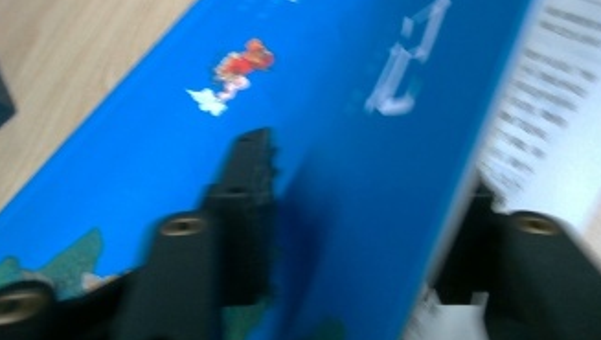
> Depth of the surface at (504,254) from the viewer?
7 centimetres
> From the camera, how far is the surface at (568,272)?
6 centimetres
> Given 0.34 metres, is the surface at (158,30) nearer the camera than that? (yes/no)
yes
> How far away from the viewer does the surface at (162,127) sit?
15 centimetres
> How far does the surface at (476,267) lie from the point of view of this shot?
8 centimetres
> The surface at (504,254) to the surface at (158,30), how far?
21 centimetres
